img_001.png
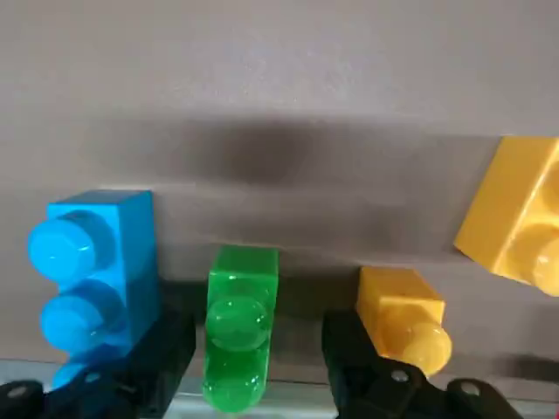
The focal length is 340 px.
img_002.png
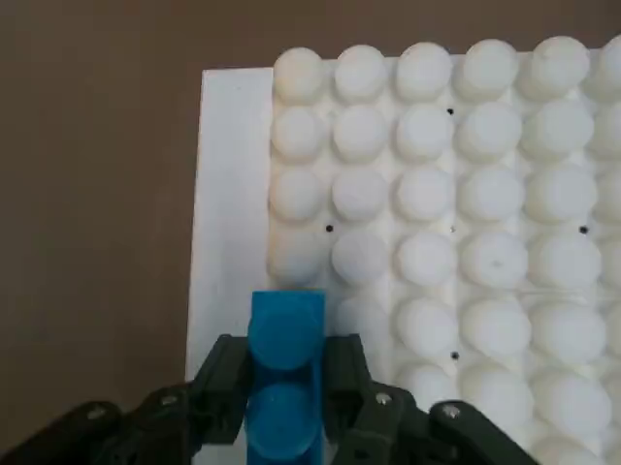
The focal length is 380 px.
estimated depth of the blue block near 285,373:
13.4 cm
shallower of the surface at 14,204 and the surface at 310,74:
the surface at 310,74
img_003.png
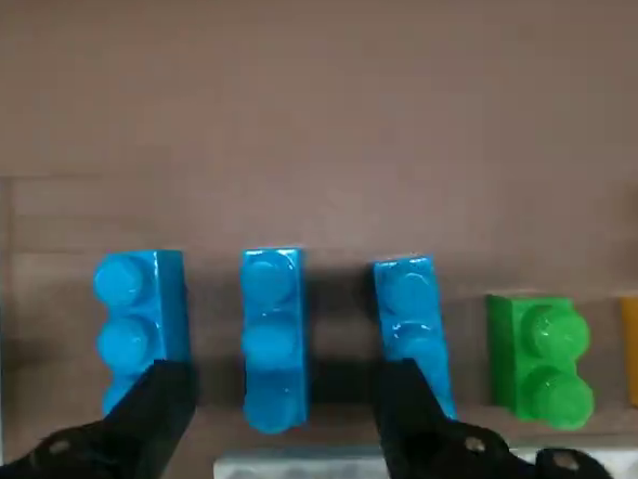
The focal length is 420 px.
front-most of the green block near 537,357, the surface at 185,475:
the green block near 537,357
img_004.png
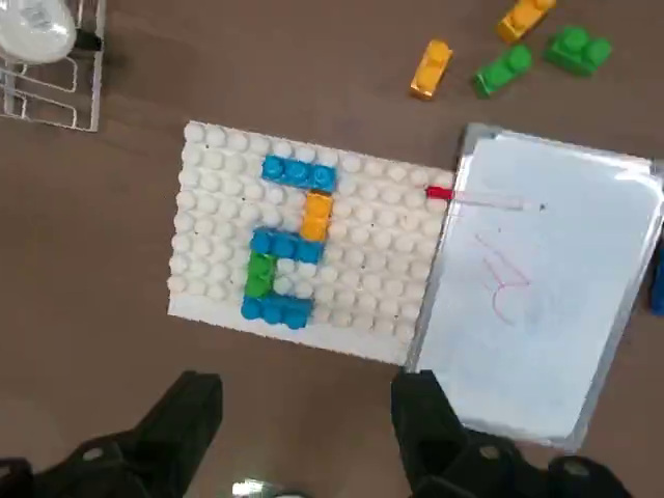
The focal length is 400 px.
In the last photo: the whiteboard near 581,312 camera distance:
57.5 cm
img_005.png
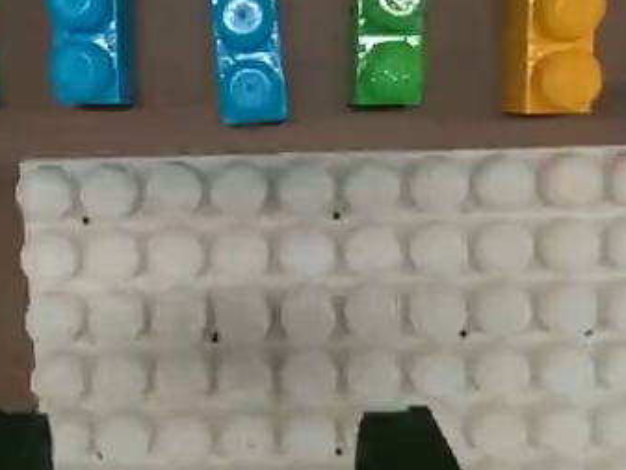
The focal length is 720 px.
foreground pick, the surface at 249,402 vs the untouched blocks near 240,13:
the untouched blocks near 240,13
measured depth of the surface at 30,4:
35.3 cm
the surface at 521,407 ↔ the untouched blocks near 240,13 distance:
23.8 cm
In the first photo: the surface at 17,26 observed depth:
16.0 cm
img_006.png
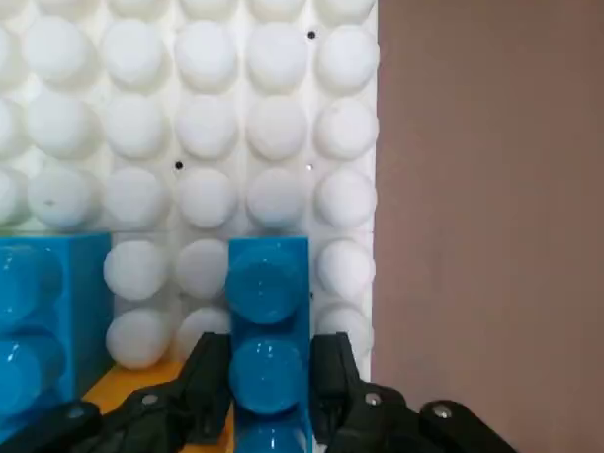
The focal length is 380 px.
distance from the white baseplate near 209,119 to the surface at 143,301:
8.8 cm
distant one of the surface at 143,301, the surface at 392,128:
the surface at 392,128
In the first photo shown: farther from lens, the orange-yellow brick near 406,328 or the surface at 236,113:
the surface at 236,113
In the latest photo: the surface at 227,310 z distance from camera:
17.7 cm
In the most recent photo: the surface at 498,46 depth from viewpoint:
21.0 cm
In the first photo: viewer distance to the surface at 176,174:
17.6 cm
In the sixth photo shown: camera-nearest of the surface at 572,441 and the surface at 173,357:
the surface at 173,357
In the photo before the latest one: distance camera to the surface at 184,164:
34.4 cm
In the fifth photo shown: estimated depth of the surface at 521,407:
37.5 cm
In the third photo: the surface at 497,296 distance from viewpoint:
25.2 cm
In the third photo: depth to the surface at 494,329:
24.6 cm
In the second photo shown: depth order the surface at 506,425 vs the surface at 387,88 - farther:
the surface at 387,88
